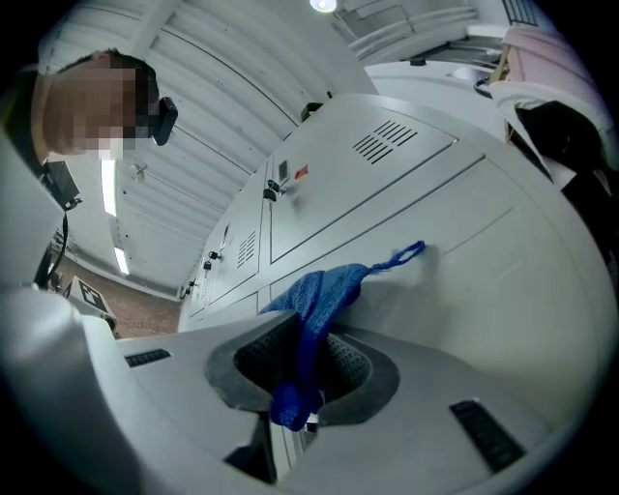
<question>Now find how far the cloth @ 324,291 is from point 373,327.</question>
<answer>Looks like 4.4 centimeters.</answer>
<question>depth of the cloth @ 324,291</question>
<answer>About 9.6 centimeters.</answer>
<question>How much further from the lens than point 401,159 is point 211,241?</question>
<answer>49.8 centimeters more distance.</answer>
<question>Can you tell how far point 373,327 is from the camera?</question>
<answer>It's about 8.9 centimeters away.</answer>
<question>How far is point 320,148 to point 211,241?</question>
<answer>The distance is about 63.8 centimeters.</answer>
<question>Range to point 320,148?</question>
<answer>Estimated at 24.0 centimeters.</answer>
<question>Depth to point 420,297, please.</question>
<answer>That's 7.8 centimeters.</answer>
<question>So how far away from us is point 191,276 in this picture?</question>
<answer>Around 268.2 centimeters.</answer>
